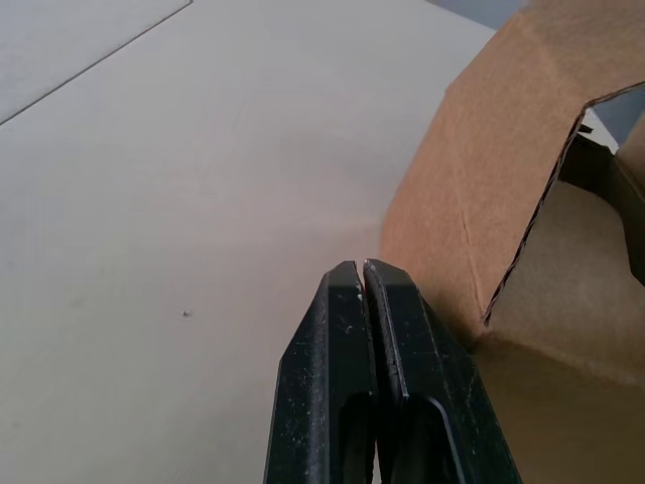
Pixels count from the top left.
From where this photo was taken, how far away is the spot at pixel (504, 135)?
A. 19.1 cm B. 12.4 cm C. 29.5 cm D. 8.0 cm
D.
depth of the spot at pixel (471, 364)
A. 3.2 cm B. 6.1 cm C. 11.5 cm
B.
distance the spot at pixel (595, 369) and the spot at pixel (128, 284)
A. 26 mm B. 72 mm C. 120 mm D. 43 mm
C.
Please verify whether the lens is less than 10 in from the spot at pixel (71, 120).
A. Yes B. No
A.
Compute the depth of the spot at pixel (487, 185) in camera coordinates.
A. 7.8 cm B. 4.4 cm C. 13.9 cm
A.
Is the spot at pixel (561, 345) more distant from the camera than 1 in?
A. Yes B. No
A.
